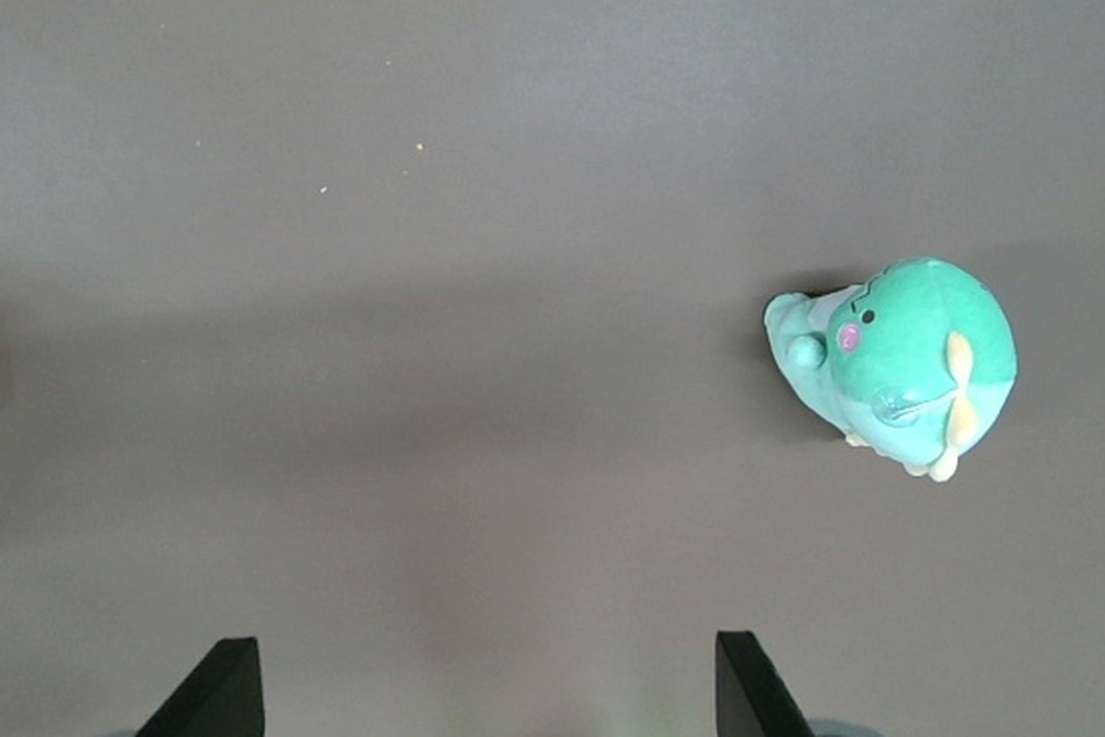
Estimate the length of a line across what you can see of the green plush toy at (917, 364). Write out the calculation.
Physical size ≈ 12.8 cm
Edge pixels: (832, 293), (990, 426)
Size in pixels = √((990 - 832)² + (426 - 293)²) = 207 px
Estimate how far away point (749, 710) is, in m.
0.12
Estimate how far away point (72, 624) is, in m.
0.69
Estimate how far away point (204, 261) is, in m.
0.60
